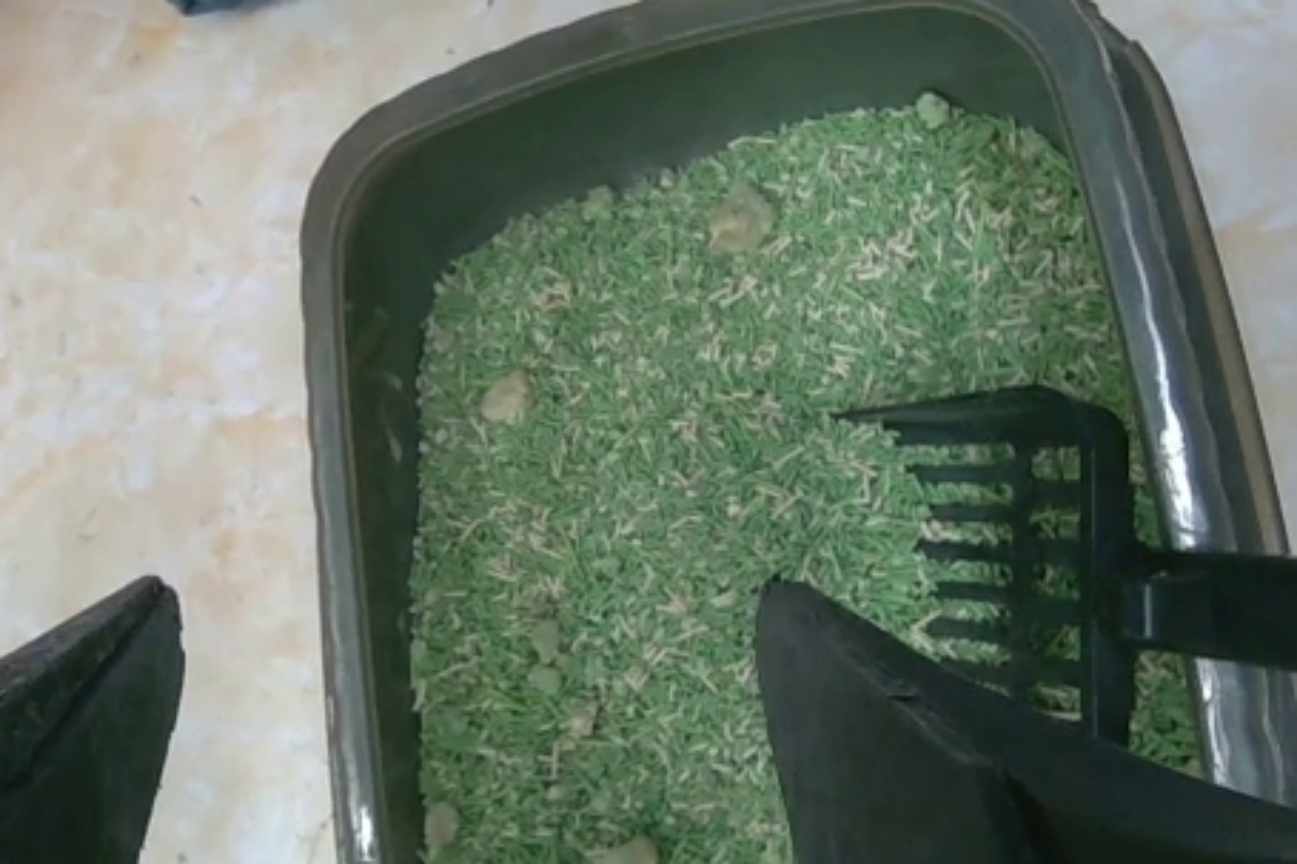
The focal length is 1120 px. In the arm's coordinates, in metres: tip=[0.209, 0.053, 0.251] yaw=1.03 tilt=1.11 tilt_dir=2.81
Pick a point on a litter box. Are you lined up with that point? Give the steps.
Litter box: pixel (634, 92)
Spot straight below the gripper: (769, 635)
Gap right in the picture ≈ -0.018 m
Gap up in the picture ≈ 0.152 m
Picture right, in the arm's axes = (cos(yaw), sin(yaw)) = (cos(1.03), sin(1.03)) = (0.515, 0.857)
Picture up, in the arm's axes = (-sin(yaw), cos(yaw)) = (-0.857, 0.515)
Move = gap right × picture right + gap up × picture up = -0.018 × (0.515, 0.857) + 0.152 × (-0.857, 0.515) = (-0.140, 0.063) m
Goal = tip + move = (0.209, 0.053) + (-0.140, 0.063) = (0.069, 0.116) m
Distance to move = √((-0.140)² + 0.063²) = 0.154 m
Lined up (within 0.02 m)? 0.154 ≥ 0.02, so no
